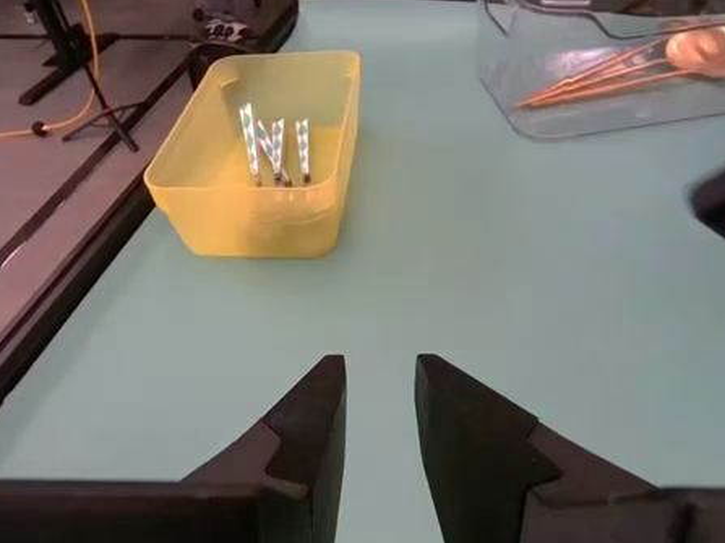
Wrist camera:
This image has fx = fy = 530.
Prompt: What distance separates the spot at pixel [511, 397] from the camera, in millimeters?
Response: 281 mm

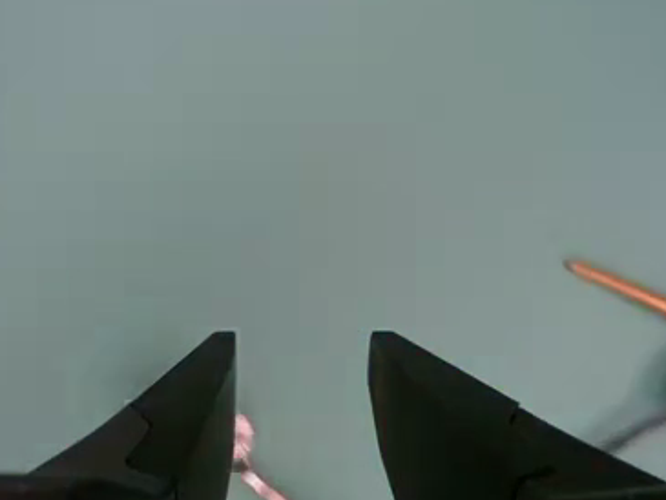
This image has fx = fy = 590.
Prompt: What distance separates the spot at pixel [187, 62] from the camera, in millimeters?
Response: 222 mm

